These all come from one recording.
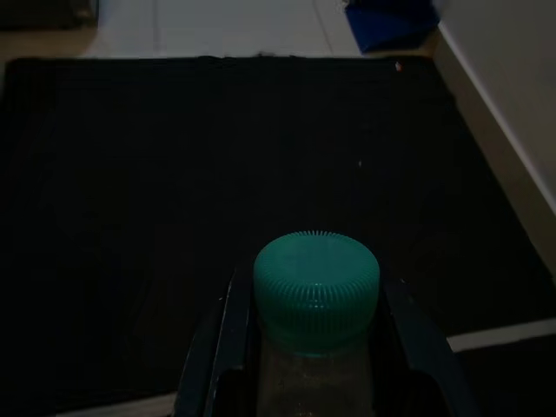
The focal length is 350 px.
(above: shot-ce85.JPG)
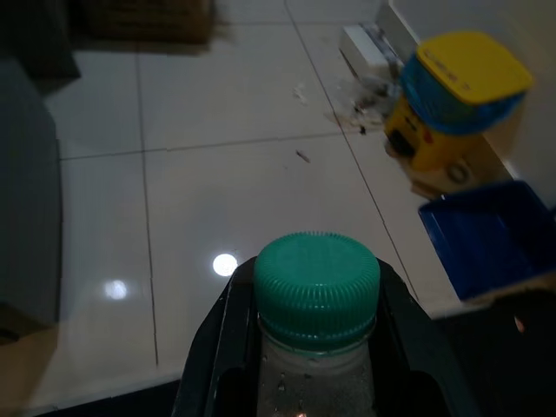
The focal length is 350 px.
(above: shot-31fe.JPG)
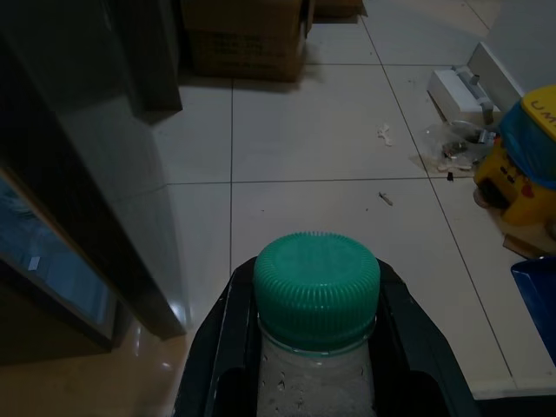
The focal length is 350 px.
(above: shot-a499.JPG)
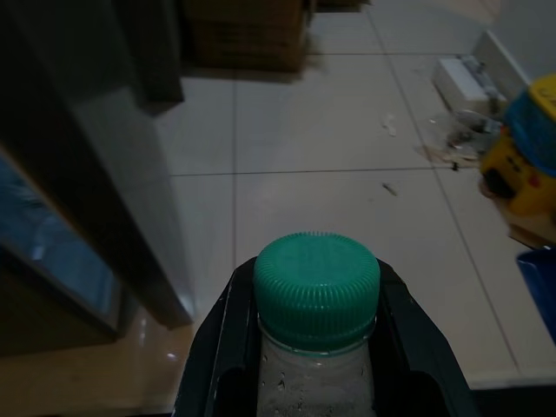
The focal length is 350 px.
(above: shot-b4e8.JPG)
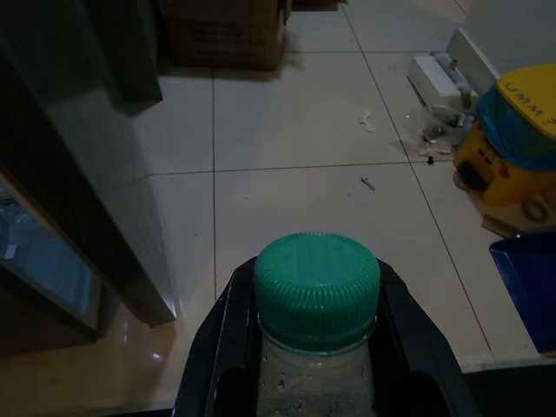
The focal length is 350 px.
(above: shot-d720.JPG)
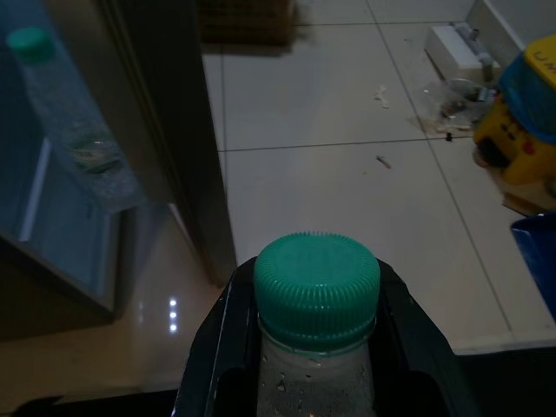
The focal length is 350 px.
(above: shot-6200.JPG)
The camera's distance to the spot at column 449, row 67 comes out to 0.909 meters.
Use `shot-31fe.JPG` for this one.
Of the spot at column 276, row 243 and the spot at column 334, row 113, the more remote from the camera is the spot at column 334, row 113.
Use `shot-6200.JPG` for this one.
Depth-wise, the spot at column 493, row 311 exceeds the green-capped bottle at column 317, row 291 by 0.605 meters.
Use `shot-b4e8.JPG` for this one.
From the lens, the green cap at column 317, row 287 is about 0.064 meters away.
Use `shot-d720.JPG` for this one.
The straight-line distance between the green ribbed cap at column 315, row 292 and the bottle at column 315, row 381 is 0.019 meters.
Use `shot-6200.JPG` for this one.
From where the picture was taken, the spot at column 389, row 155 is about 0.848 meters away.
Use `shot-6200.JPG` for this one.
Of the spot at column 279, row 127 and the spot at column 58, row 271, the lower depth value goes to the spot at column 58, row 271.
